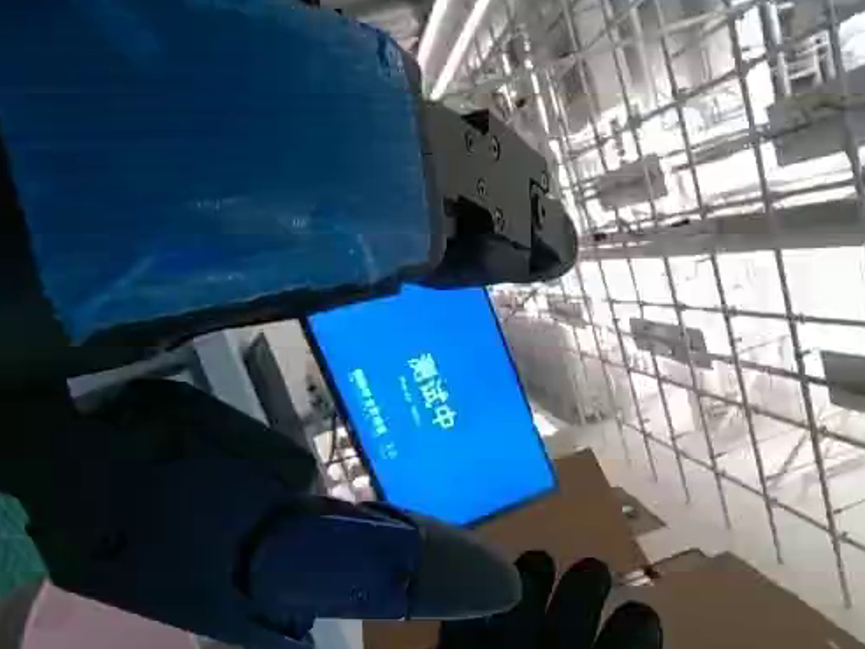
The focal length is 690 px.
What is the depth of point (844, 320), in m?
2.938
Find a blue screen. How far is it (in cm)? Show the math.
Pixel: (435, 403)
Opposite edges: (352, 434), (516, 374)
Span in pixels = sqrt((516 - 352)^2 + (434 - 374)^2) = 175 px
Real span ≈ 33.0 cm
Distance from the camera = focal length * real span / span in pixels = 690 * 33.0 / 175 = 130.1 cm
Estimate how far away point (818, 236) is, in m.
2.947
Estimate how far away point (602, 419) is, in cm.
568.8
